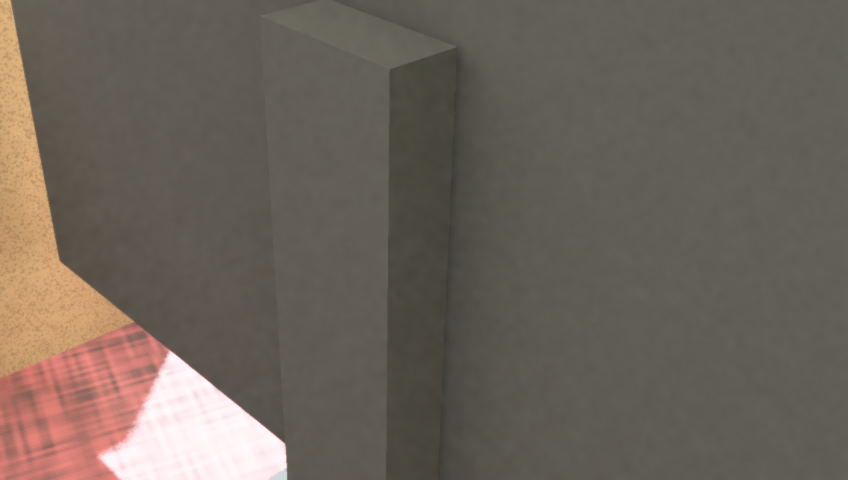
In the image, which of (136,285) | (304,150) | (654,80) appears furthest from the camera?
(136,285)

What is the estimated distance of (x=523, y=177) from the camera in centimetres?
27.6

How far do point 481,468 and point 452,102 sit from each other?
0.128m

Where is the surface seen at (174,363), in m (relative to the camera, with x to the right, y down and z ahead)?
(-0.148, 0.073, 0.602)

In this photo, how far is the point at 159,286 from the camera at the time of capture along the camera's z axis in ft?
1.553

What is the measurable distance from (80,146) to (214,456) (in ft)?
0.576

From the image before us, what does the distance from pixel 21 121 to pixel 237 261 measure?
7.72 inches

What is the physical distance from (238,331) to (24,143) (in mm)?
193

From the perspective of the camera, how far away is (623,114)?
0.802 feet

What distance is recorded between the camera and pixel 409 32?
0.931ft

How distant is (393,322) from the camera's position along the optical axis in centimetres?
30.3

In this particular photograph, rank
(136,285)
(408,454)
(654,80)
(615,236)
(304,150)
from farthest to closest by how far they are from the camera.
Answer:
(136,285) > (408,454) > (304,150) > (615,236) > (654,80)

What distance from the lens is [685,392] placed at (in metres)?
0.261

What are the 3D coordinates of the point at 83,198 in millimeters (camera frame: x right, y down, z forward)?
(-169, -21, 502)

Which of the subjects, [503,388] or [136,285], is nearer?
[503,388]

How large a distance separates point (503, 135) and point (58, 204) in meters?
0.330

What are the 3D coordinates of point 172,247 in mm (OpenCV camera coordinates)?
(-111, 3, 449)

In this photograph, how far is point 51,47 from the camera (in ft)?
1.532

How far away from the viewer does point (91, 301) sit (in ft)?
1.996

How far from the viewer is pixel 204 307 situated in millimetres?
447

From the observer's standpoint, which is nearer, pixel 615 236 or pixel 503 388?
pixel 615 236

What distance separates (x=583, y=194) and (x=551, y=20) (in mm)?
45
